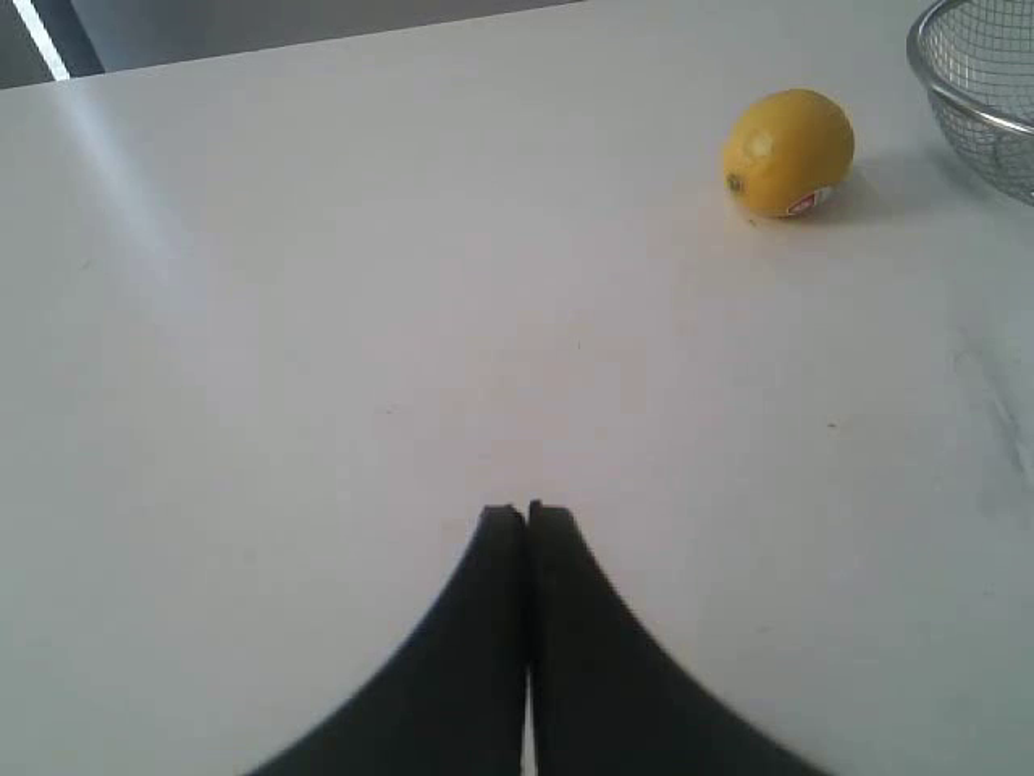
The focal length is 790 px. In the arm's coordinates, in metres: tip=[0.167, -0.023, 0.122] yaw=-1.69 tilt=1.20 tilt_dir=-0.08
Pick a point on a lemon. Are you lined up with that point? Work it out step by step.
Lemon: at (787, 152)
Spot straight below the gripper: below the image
Gap right in the image: about 0.115 m
Gap up in the image: about 0.261 m
Image right, in the arm's axes = (cos(yaw), sin(yaw)) = (cos(-1.69), sin(-1.69)) = (-0.119, -0.993)
Image up, in the arm's axes = (-sin(yaw), cos(yaw)) = (0.993, -0.119)
Move = gap right * image right + gap up * image up = 0.115 * (-0.119, -0.993) + 0.261 * (0.993, -0.119) = (0.245, -0.145) m
New position = tip + move = (0.167, -0.023) + (0.245, -0.145) = (0.412, -0.168) m
Distance to move = sqrt(0.245^2 + (-0.145)^2) = 0.285 m
Lined up (within 0.02 m)? 0.285 >= 0.02, so no
